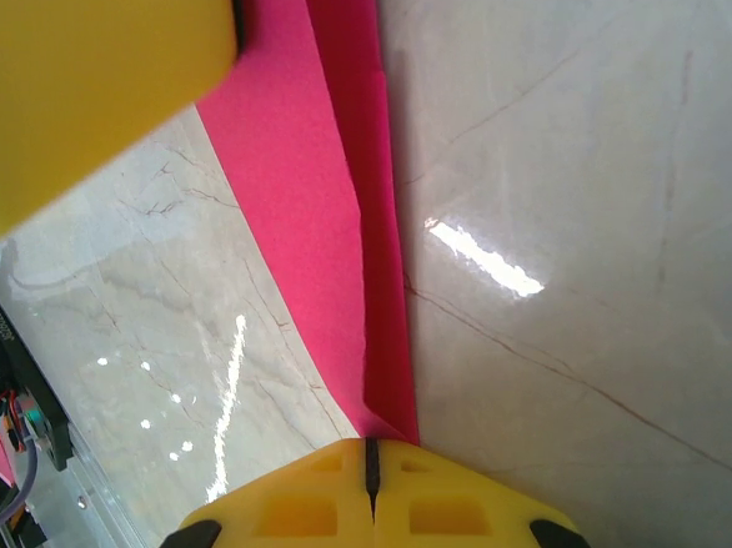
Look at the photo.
Checking the spot at pixel (290, 447) against the spot at pixel (582, 479), the farther from the camera turns out to be the spot at pixel (290, 447).
Checking the spot at pixel (359, 234) against the spot at pixel (4, 382), the one with less depth is the spot at pixel (359, 234).
For the spot at pixel (529, 366) versus the spot at pixel (661, 59), the deeper object is the spot at pixel (529, 366).
The distance of the spot at pixel (556, 301) from the spot at pixel (661, 59) is about 2.8cm.
The estimated depth of the spot at pixel (556, 301) from the camera is 6.0cm.
